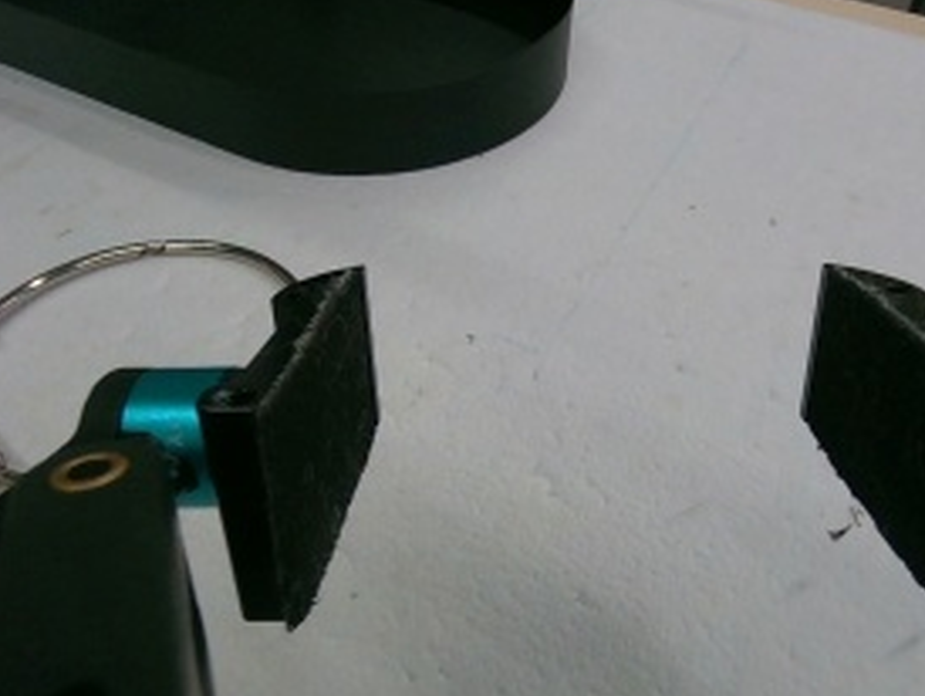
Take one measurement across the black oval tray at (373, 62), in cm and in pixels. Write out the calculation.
Actual size ≈ 21.2 cm
Edges: (5, 62), (565, 62)
Size in pixels = 565 - 5 = 560 px
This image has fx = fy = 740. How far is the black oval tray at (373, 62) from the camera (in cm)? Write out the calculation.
Depth = focal length · actual size / size in pixels = 740 · 21.2 / 560 = 28.0 cm
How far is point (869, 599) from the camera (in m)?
0.151
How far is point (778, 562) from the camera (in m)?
0.155
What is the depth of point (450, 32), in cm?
31.0
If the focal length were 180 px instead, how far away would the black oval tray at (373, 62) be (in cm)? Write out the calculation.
Depth = focal length · actual size / size in pixels = 180 · 21.2 / 560 = 6.8 cm
